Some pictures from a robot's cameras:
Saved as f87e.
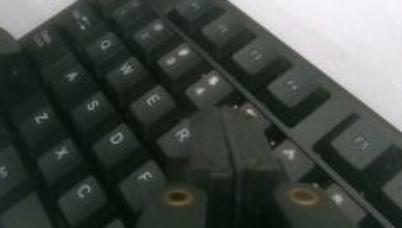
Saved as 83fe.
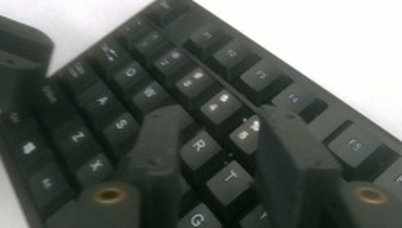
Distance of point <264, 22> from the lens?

0.207 m

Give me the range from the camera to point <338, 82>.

0.174 m

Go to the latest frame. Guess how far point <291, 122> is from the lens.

0.093 m

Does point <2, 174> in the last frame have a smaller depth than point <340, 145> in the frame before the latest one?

no

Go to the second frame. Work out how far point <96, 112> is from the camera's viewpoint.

0.168 m

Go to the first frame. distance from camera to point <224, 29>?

0.145 m

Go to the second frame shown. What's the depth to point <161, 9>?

0.198 m

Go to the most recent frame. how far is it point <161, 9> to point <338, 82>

0.099 m

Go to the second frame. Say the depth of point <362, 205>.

0.067 m

